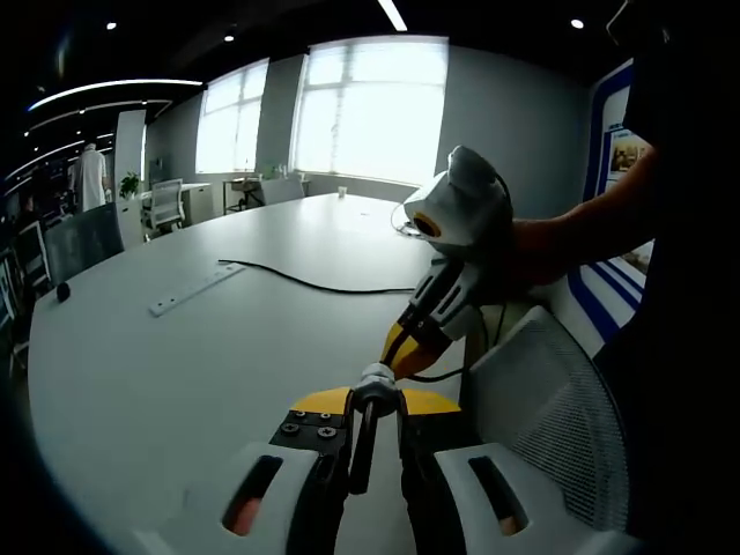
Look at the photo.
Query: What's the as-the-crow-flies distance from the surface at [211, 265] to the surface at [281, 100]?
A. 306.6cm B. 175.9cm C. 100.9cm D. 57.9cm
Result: A. 306.6cm
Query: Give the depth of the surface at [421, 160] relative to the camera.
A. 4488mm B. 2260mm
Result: B. 2260mm
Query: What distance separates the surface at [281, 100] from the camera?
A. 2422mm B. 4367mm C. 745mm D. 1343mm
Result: A. 2422mm
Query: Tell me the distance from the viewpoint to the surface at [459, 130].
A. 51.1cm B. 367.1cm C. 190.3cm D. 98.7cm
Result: C. 190.3cm
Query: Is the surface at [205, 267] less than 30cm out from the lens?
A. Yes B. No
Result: B. No
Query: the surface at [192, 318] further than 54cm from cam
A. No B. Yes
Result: A. No
